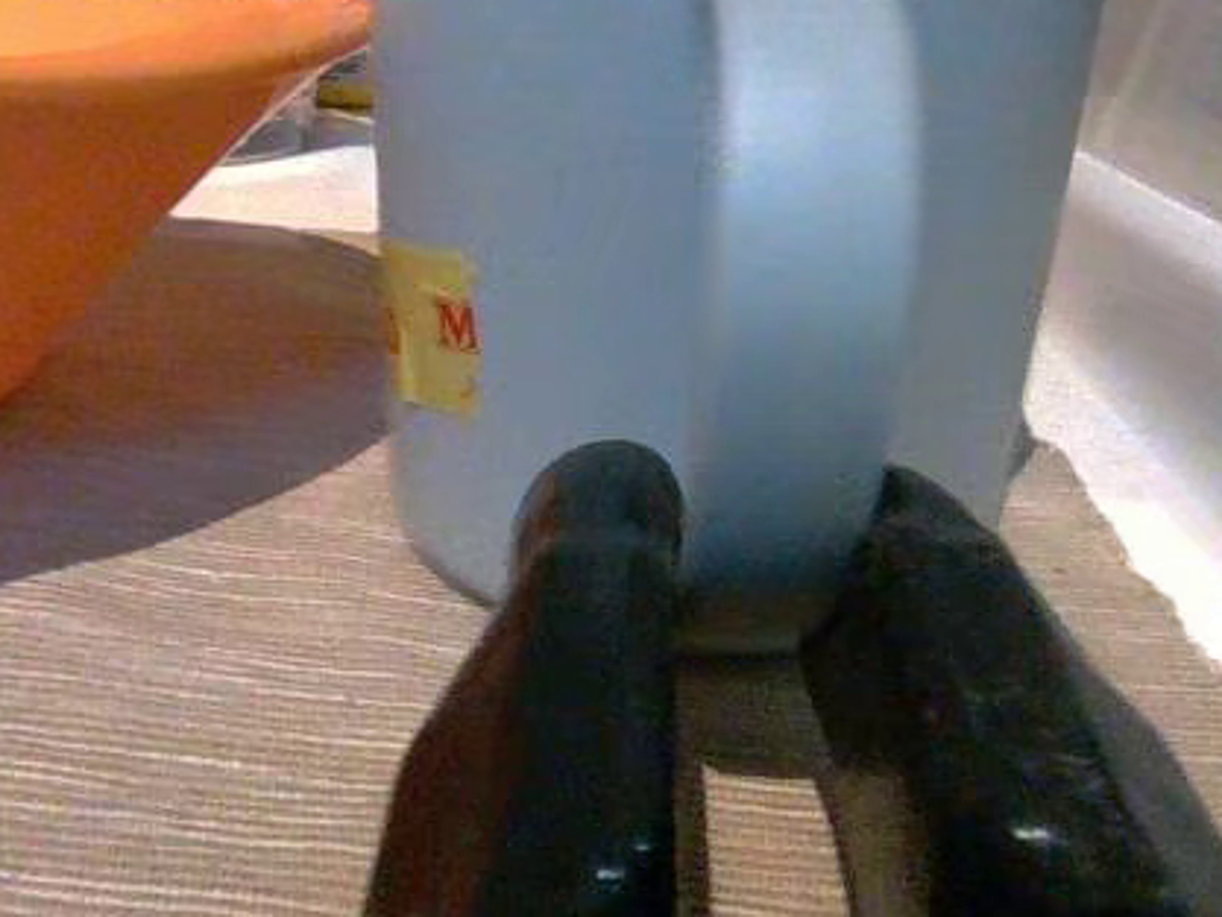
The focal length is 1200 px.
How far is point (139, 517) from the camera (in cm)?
14.3
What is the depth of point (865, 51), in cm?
8.5
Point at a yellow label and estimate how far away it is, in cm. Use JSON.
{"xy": [429, 279], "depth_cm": 12.4}
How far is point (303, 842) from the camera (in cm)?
9.6
